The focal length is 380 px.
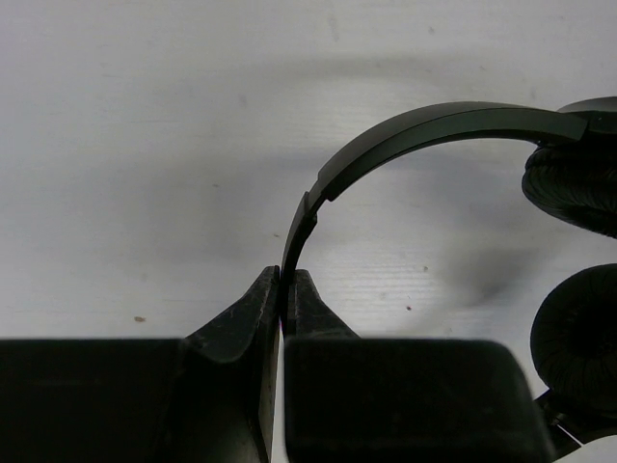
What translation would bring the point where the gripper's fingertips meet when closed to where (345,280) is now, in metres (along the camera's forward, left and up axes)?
(0.090, -0.033, -0.012)

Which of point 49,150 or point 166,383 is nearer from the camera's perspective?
point 166,383

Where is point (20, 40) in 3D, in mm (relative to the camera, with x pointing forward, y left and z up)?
(214, 160, 111)

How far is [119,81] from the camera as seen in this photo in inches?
8.58

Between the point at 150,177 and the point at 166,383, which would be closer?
the point at 166,383

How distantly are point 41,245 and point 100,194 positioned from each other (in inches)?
2.05

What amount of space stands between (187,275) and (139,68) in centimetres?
12.5

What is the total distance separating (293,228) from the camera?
5.16 inches

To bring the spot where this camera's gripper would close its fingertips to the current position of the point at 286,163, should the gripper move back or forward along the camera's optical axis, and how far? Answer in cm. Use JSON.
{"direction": "forward", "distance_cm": 7.6}

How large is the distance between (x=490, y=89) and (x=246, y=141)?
145 millimetres

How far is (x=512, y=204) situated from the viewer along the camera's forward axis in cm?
22.9

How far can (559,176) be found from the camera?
0.403ft

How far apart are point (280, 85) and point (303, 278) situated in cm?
13.4

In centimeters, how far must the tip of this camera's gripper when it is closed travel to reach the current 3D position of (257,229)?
8.9

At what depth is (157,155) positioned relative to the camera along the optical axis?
22.6cm

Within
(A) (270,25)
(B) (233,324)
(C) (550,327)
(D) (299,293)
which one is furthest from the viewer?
(A) (270,25)

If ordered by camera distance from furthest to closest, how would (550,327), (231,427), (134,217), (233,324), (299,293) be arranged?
(134,217)
(550,327)
(299,293)
(233,324)
(231,427)

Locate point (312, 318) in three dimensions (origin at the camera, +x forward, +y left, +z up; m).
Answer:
(0.093, -0.003, -0.021)

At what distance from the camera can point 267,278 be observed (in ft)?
0.432

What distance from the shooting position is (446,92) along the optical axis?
21.7cm

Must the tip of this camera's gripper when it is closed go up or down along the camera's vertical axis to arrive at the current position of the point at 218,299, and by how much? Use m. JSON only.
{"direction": "down", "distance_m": 0.024}

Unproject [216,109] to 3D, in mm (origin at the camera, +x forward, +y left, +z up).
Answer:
(220, 50, 73)

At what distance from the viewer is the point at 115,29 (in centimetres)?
21.3

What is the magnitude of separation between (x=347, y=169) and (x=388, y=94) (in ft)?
0.423

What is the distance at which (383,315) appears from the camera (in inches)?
9.57

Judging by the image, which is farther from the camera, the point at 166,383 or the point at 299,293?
the point at 299,293

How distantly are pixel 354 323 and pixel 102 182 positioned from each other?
0.589ft
